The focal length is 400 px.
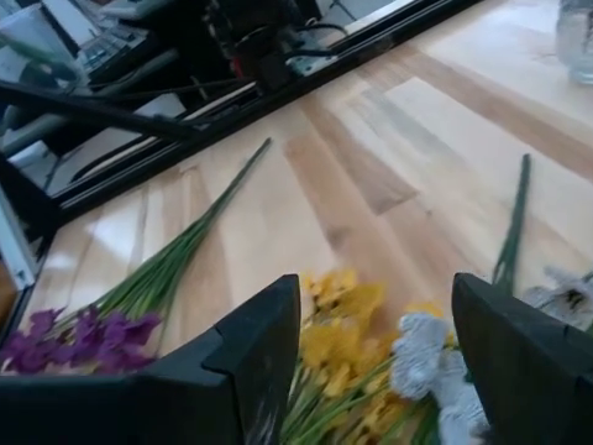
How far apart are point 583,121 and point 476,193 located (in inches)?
4.19

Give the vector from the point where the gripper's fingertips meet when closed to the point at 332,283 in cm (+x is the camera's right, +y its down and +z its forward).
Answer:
(0.3, 2.3, 16.6)

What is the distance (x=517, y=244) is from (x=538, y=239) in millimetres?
14

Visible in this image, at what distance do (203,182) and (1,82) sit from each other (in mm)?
243

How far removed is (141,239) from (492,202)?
36.0 cm

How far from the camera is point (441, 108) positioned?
0.39m

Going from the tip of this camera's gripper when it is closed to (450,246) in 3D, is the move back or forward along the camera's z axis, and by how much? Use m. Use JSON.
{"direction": "forward", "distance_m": 0.156}

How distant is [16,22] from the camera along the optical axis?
2.833 feet

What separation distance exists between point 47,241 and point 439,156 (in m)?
0.51

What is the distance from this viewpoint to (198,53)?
2.634 ft

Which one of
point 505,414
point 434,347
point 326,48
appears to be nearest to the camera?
point 505,414

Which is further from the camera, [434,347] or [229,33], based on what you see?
[229,33]

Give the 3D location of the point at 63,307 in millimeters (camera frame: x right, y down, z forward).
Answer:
(-232, 85, 425)

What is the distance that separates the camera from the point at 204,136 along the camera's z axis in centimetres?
55.3

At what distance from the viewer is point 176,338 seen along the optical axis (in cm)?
32.1

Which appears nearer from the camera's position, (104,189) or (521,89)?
(521,89)

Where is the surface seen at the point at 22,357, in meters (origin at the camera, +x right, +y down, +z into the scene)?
(-0.215, 0.107, 0.338)

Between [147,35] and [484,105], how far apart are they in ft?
2.16

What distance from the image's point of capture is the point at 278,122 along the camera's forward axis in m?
0.52

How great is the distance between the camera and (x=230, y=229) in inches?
15.52

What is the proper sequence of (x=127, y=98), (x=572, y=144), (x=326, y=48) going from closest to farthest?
(x=572, y=144) < (x=326, y=48) < (x=127, y=98)

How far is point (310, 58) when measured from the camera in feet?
1.84

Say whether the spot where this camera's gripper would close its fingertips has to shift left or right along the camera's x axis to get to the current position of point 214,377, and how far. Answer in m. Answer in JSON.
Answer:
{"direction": "left", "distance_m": 0.034}

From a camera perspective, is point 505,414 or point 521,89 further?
point 521,89

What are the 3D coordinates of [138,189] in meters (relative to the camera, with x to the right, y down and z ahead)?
(-0.208, -0.044, 0.557)

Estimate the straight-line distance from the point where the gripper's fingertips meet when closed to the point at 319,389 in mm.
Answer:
121

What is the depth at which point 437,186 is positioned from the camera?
1.017ft
